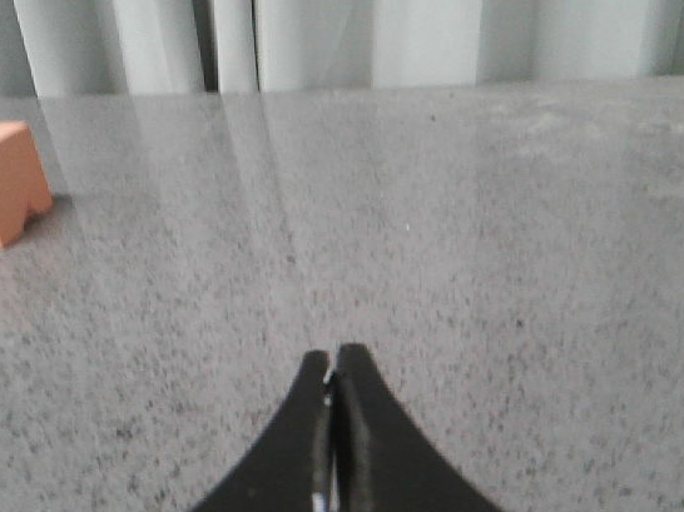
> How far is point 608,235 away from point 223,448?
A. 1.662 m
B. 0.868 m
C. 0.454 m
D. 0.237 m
D. 0.237 m
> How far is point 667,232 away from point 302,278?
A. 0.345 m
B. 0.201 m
B. 0.201 m
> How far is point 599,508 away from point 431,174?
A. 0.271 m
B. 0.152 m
A. 0.271 m
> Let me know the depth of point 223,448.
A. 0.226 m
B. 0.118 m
A. 0.226 m
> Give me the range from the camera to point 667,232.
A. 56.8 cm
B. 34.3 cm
B. 34.3 cm
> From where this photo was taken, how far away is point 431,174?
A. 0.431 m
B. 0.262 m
A. 0.431 m
